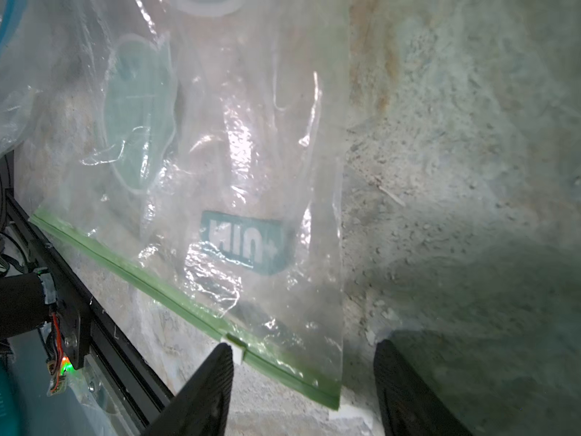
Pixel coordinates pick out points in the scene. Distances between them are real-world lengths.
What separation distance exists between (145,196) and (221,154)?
0.09 metres

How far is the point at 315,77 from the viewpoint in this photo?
100 mm

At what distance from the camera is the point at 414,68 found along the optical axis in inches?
3.34

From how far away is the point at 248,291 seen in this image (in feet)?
0.42

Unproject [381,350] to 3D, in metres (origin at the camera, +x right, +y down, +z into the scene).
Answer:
(0.034, 0.046, 0.090)

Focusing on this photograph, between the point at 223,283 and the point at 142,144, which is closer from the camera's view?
the point at 223,283

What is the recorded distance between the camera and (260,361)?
0.12 m

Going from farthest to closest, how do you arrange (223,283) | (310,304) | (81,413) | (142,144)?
(81,413)
(142,144)
(223,283)
(310,304)

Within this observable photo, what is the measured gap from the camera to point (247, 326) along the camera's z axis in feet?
0.43

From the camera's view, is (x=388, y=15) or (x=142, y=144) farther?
(x=142, y=144)

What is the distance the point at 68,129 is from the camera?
271mm

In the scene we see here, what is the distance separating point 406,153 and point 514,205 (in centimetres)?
3.6

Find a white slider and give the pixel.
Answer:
[234, 345]

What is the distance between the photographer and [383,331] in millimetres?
95

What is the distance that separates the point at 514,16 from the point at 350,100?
52 mm

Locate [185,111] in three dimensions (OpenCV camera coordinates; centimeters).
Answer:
(-5.8, -5.6, 13.8)

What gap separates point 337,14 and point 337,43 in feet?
0.03

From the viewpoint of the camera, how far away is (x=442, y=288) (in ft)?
0.28
